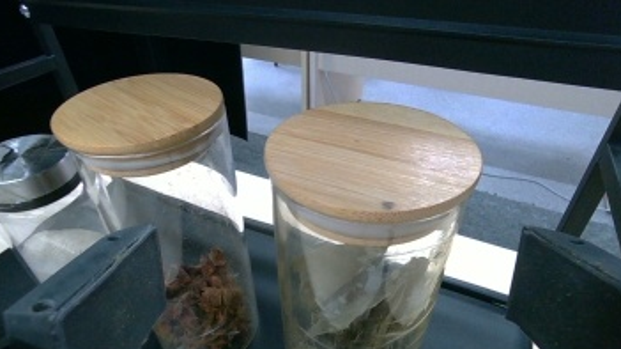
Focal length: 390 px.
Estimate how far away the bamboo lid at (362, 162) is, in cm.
11.5
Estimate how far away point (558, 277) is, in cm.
7.9
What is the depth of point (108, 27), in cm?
26.2
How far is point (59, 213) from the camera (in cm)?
22.8
